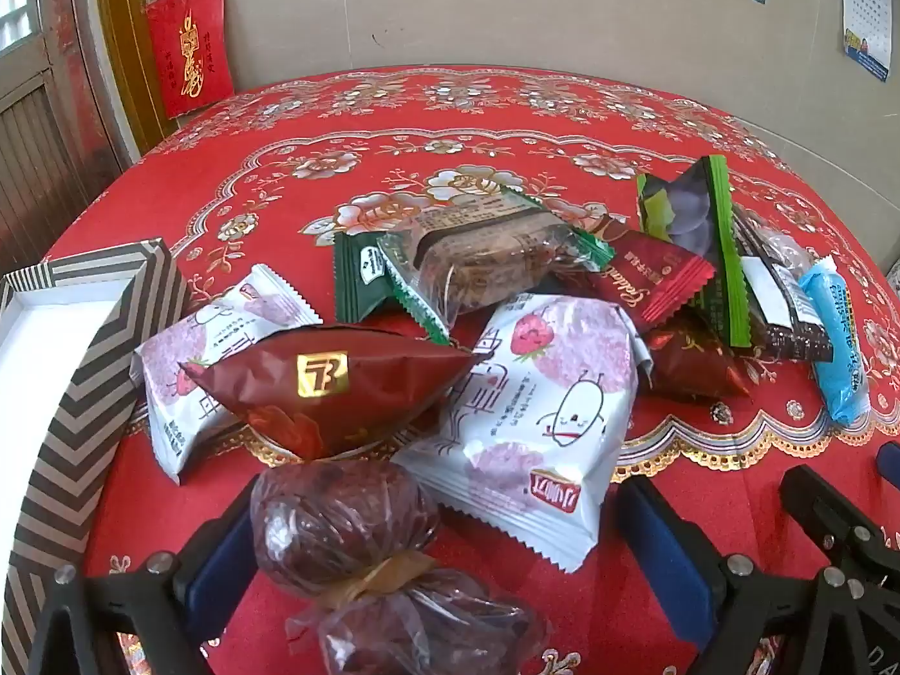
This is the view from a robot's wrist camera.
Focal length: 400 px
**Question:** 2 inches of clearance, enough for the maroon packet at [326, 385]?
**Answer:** Yes

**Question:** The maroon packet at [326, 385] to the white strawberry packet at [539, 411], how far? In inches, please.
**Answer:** 2.0

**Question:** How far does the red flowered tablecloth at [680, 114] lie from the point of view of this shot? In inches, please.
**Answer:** 14.8

